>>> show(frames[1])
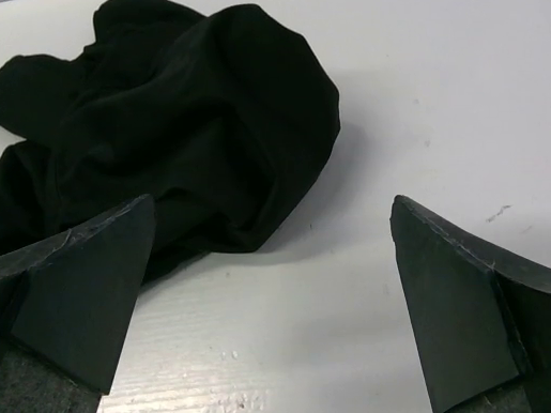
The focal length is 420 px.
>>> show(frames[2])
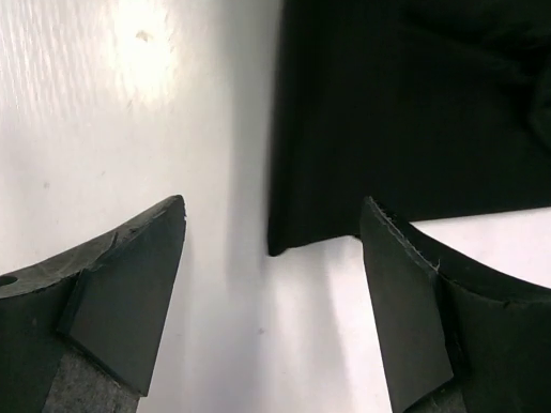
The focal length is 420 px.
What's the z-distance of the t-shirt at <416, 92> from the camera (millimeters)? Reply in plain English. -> The camera is separated from the t-shirt at <416, 92> by 241 mm.
